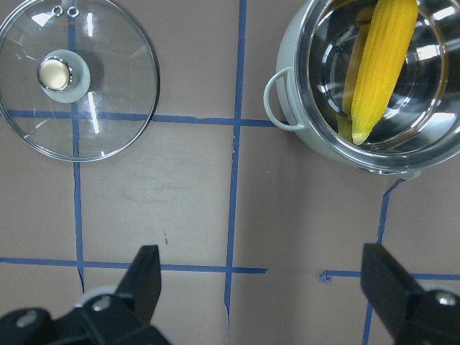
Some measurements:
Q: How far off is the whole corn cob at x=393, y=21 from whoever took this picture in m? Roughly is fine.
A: 0.39
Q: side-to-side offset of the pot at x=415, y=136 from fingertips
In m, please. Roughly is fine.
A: right: 0.21
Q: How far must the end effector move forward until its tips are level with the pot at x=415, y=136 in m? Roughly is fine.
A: 0.28
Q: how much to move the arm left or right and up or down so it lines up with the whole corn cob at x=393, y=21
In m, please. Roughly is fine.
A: right: 0.17, up: 0.16
